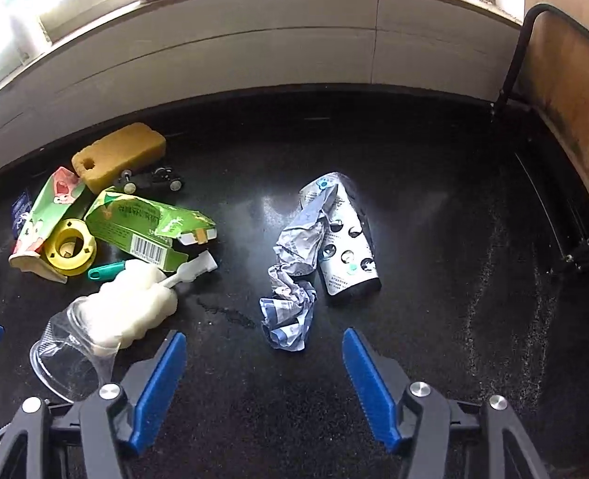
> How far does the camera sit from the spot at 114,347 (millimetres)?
It's 172 millimetres away.
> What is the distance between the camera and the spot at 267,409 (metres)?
0.178 metres or so.
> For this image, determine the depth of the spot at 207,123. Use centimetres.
About 32.5 centimetres.
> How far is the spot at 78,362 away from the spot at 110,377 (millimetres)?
~30 millimetres
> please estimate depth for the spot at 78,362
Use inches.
Approximately 6.0 inches.
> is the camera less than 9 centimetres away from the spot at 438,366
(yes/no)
no
